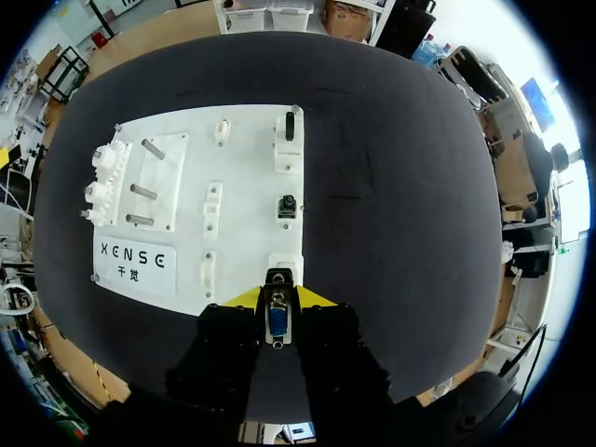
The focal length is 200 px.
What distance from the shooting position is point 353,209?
0.701ft

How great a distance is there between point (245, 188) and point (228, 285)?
10.3 cm

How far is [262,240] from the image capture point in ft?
0.64

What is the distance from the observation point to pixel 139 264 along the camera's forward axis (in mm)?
182

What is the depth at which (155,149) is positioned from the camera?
17.5cm

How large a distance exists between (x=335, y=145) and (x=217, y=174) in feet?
0.47

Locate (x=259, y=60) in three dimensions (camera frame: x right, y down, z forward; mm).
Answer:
(-44, -250, 237)

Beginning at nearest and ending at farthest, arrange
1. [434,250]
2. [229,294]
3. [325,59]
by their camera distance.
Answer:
[229,294], [434,250], [325,59]

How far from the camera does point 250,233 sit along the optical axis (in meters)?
0.20

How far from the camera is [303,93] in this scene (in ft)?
0.76

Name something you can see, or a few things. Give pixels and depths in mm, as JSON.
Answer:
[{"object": "multi-pin plug", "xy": [277, 318], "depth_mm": 96}]

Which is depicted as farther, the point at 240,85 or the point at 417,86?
the point at 417,86

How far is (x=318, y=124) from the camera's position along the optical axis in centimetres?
22.5

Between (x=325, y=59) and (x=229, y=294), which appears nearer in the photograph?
(x=229, y=294)

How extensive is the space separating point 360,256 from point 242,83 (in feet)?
0.91

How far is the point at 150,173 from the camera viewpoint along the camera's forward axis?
0.633 feet

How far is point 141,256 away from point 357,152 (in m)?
0.29

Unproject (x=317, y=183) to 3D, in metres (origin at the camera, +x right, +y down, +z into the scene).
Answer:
(0.033, -0.037, 0.215)
